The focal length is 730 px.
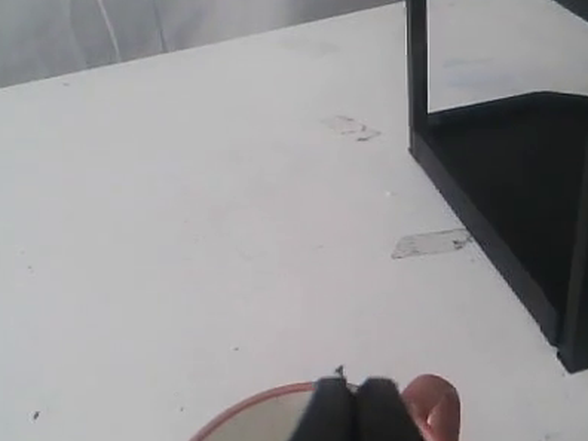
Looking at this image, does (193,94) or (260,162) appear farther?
(193,94)

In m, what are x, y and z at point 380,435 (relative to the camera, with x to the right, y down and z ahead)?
(0.011, 0.028, 0.094)

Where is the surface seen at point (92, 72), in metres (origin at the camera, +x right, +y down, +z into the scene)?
(-0.196, -0.146, 0.741)

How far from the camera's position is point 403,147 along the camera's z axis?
53.1cm

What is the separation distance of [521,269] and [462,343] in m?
0.048

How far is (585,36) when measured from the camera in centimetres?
69.0

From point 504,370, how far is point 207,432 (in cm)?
17.1

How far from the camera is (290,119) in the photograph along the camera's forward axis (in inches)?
23.49

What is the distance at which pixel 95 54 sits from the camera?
0.770m

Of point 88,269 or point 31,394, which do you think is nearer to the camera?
point 31,394

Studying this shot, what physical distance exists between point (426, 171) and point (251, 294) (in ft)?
0.507

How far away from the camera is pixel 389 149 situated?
0.532 metres

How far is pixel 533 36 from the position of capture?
2.327 feet

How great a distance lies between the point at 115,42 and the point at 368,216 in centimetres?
42.3

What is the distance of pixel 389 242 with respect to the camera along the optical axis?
1.419 feet

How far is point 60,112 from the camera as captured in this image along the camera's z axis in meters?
0.670

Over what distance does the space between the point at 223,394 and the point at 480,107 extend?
0.285 meters

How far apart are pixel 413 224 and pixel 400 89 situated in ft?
0.690

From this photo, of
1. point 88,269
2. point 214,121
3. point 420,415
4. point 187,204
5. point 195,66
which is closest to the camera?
point 420,415

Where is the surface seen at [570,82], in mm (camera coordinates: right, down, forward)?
(231, -115, 602)

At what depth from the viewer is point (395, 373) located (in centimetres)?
34.0

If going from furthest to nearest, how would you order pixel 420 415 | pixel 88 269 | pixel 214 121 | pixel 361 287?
pixel 214 121 → pixel 88 269 → pixel 361 287 → pixel 420 415

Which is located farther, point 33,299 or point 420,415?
point 33,299
